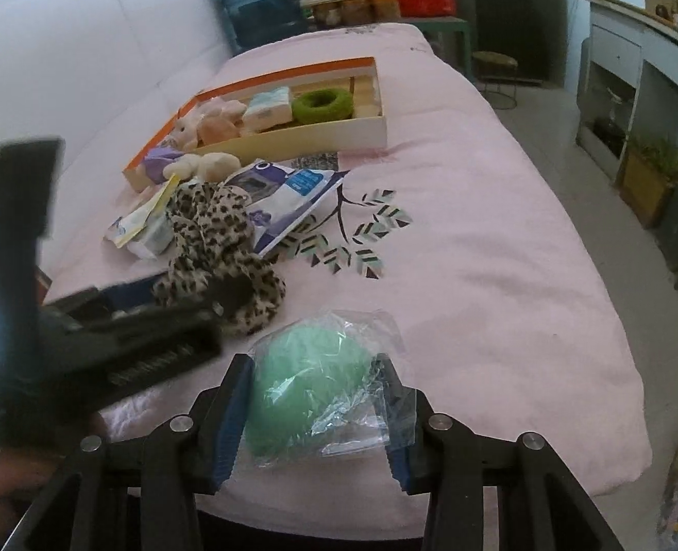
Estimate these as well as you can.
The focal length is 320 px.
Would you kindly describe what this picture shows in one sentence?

A black gripper holds a green item in clear plastic above a pale pink, leaf-patterned cloth surface, with a leopard-print fabric item, some packets and an open box of small soft-looking items nearby.

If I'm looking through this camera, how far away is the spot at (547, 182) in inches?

38.7 inches

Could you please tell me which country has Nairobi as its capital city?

Kenya

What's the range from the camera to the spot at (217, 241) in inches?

7.0 inches

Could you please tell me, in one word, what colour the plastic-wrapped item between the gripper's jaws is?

Green

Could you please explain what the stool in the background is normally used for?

A stool is normally used for sitting on.

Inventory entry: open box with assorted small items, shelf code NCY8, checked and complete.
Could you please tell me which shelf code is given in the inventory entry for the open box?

NCY8

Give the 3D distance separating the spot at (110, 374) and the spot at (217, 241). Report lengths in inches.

4.3 inches

